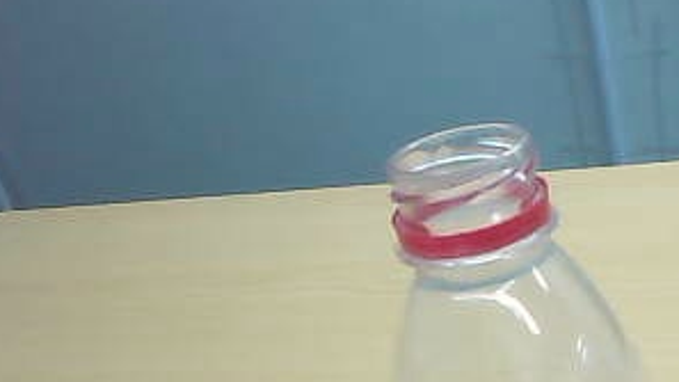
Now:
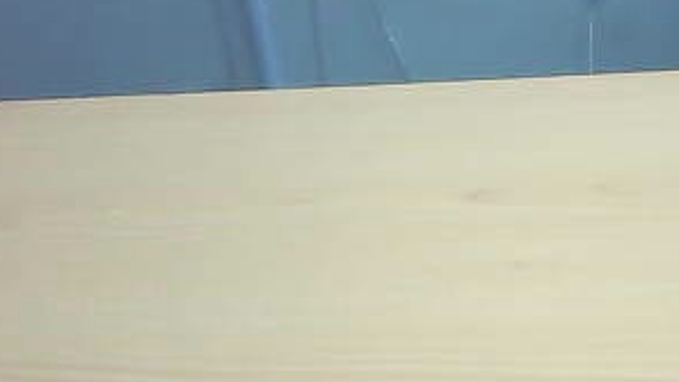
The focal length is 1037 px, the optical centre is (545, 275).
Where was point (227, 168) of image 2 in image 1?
out of view
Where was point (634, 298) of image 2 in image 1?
out of view
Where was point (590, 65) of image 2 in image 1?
out of view
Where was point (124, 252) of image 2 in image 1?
[638, 301]
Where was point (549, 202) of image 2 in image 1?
out of view
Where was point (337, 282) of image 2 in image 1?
out of view
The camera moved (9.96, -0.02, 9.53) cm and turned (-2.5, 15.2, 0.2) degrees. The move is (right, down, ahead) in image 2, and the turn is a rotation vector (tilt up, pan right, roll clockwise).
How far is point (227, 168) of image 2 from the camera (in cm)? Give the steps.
Same point in image 1: out of view, so can't triangulate
Estimated depth: about 60.4 cm
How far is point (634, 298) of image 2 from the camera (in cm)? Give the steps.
Same point in image 1: out of view, so can't triangulate
Estimated depth: about 44.6 cm
